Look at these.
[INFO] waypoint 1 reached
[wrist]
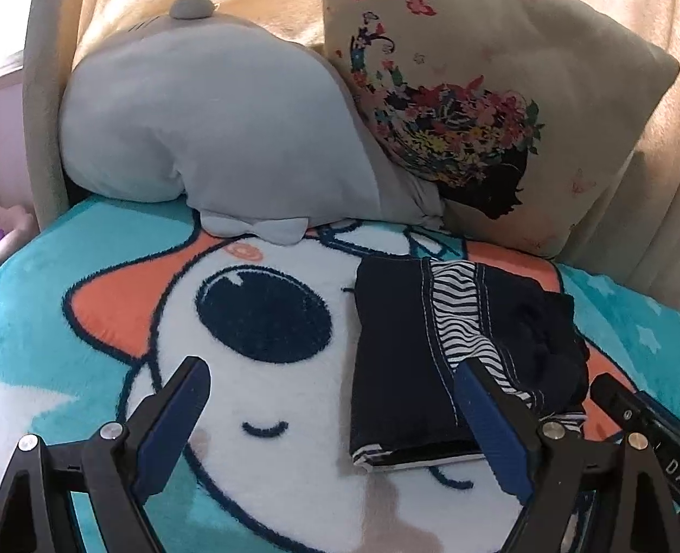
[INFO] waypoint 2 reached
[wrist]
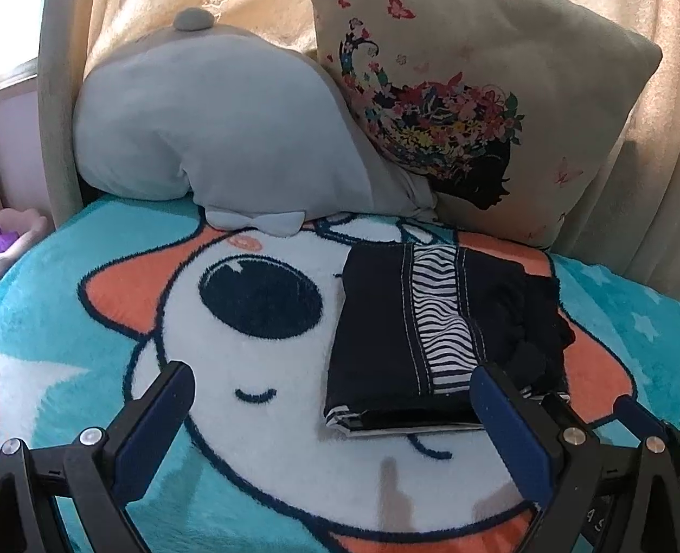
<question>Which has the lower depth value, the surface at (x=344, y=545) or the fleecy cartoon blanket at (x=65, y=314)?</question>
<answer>surface at (x=344, y=545)</answer>
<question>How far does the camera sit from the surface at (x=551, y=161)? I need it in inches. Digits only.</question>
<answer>10.9</answer>
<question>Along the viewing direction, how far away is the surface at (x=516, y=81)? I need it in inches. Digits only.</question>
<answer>9.0</answer>
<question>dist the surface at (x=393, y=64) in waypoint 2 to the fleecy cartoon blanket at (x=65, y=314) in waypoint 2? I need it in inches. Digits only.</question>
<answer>14.2</answer>
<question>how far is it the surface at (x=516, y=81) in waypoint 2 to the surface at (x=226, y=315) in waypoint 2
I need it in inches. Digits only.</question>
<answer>12.4</answer>
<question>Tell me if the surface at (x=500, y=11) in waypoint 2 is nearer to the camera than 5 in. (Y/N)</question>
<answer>N.</answer>
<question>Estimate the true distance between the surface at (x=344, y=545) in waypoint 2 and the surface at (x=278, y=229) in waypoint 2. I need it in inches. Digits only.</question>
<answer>11.2</answer>
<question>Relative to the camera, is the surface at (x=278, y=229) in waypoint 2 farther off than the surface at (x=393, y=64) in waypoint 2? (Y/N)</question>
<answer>Y.</answer>
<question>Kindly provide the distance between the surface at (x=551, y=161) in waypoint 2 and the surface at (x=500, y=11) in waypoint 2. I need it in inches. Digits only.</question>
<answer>6.2</answer>
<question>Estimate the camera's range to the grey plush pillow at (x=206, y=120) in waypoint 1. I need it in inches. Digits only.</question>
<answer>9.7</answer>
